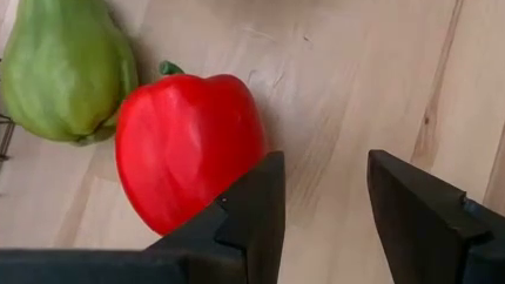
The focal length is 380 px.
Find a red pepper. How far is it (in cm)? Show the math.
Location: (189, 135)
Opposite edges: (123, 188), (243, 85)
Apparent size = sqrt((243 - 123)^2 + (188 - 85)^2) = 158 px
Actual size ≈ 7.5 cm
Distance from the camera = focal length * actual size / apparent size = 380 * 7.5 / 158 = 18.0 cm
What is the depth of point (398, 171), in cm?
8.7
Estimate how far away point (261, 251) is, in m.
0.078
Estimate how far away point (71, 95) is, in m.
0.195
